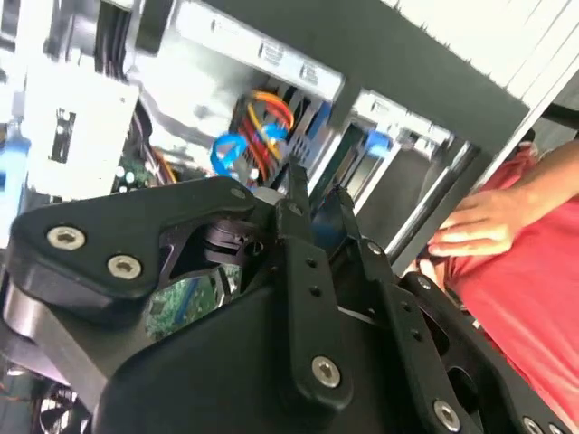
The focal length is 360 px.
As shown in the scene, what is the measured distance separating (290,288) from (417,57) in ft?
0.502

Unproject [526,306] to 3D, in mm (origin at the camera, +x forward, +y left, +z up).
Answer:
(689, -464, -178)

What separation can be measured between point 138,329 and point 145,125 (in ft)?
0.532

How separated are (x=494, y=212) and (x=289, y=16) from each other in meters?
0.453

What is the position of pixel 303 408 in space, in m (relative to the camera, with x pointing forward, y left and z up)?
(0.058, -0.003, -0.031)

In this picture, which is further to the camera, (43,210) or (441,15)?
(441,15)

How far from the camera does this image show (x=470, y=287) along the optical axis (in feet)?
2.553

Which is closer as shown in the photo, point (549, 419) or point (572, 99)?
point (549, 419)

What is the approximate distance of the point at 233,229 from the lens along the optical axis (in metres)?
0.107

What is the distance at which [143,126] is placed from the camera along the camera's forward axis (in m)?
0.204

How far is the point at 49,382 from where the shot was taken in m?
0.351

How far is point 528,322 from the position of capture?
0.682 metres

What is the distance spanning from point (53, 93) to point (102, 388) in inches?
5.19

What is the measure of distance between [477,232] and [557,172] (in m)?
0.202

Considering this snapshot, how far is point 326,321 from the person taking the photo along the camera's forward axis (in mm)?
74

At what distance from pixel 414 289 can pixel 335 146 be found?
0.130m

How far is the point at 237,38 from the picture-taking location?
0.149 m

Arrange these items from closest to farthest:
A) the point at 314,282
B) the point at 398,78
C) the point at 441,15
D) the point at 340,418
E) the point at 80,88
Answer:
the point at 340,418 < the point at 314,282 < the point at 80,88 < the point at 398,78 < the point at 441,15

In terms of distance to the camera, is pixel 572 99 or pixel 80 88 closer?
pixel 80 88

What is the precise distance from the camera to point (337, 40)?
162mm

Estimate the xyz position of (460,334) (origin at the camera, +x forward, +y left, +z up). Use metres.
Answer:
(0.099, -0.048, -0.033)

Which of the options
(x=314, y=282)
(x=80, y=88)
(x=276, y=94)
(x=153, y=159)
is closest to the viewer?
(x=314, y=282)

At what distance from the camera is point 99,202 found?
0.261 feet
